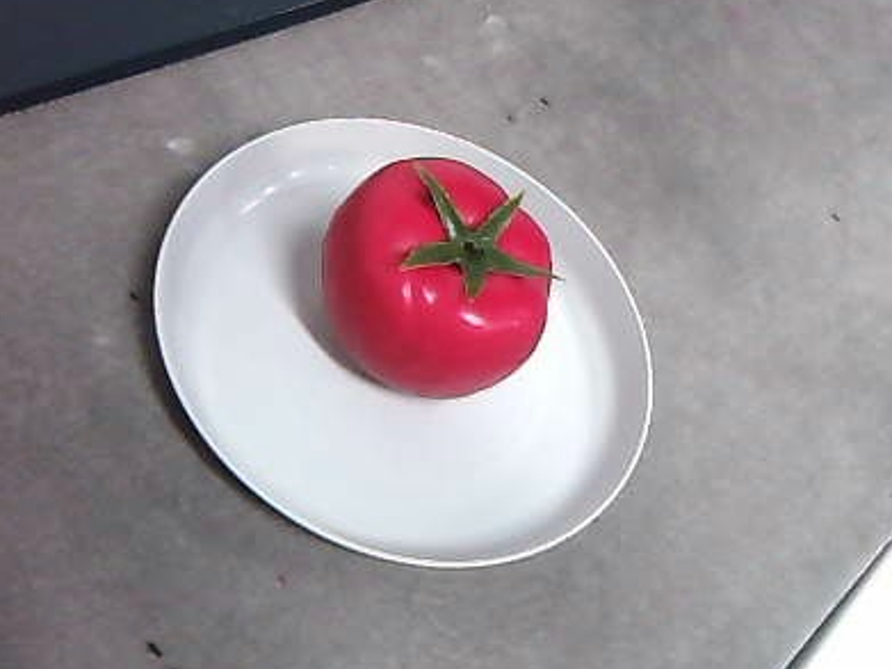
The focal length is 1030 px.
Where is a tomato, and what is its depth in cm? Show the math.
Location: (436, 261)
Edges: (438, 160), (438, 396)
Span in the image = 396 - 160 = 236 px
True span: about 8.1 cm
Depth = focal length * true span / span in the image = 1030 * 8.1 / 236 = 35.4 cm
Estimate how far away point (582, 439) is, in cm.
40.8
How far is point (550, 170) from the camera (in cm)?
47.1
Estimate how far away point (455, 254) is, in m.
0.344
